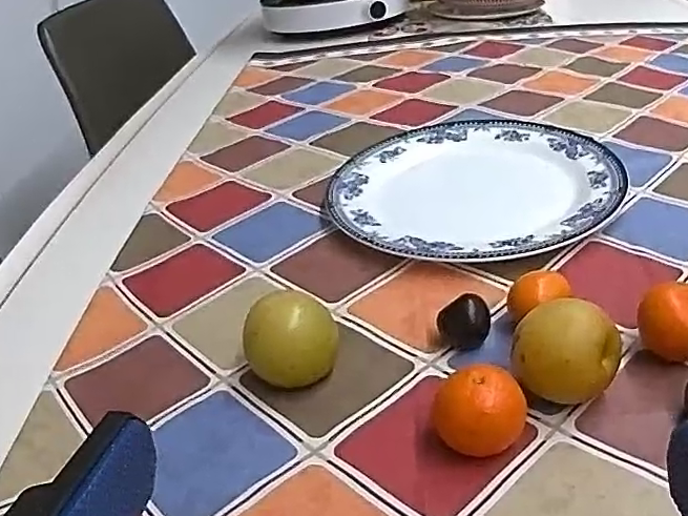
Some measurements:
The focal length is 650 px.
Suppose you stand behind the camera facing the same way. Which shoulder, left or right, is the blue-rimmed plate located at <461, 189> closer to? Right
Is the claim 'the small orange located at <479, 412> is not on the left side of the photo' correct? Yes
